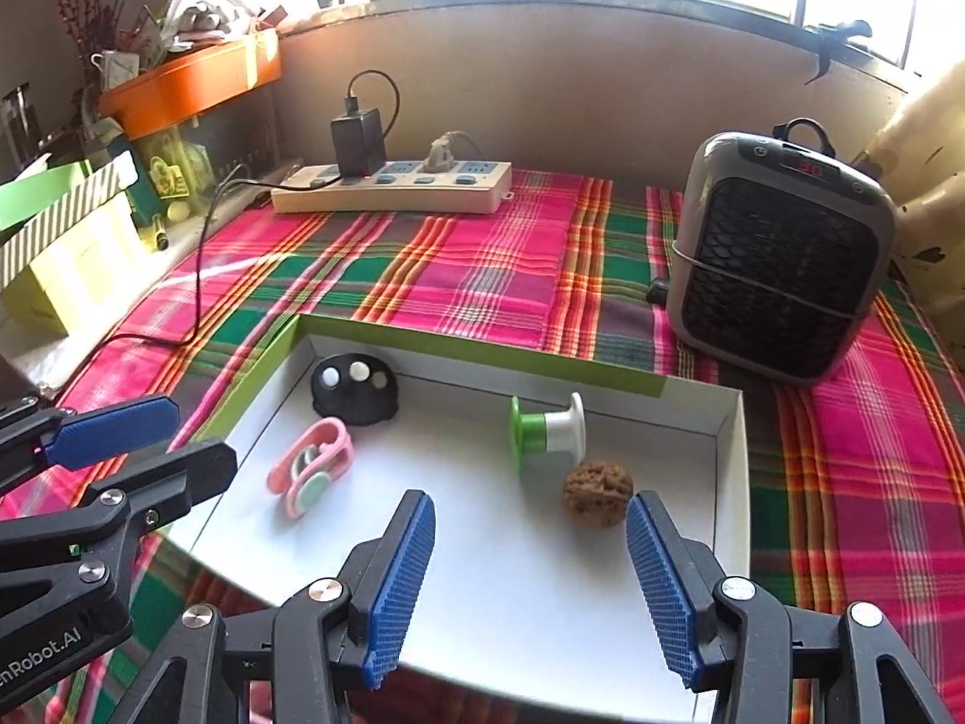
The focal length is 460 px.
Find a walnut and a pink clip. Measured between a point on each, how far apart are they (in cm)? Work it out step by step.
Walnut: at (597, 492), depth ≈ 17.5 cm
Pink clip: at (317, 459), depth ≈ 19.0 cm
Difference across the image ≈ 12.3 cm
Depth difference = 19.0 − 17.5 = 1.5 cm
Distance = √(difference across the image² + depth difference²) = √(12.3² + 1.5²) = 12.4 cm
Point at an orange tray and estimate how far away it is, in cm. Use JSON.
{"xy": [219, 78], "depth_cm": 34.7}
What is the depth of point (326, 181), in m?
0.408
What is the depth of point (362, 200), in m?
0.394
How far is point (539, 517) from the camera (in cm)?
19.3
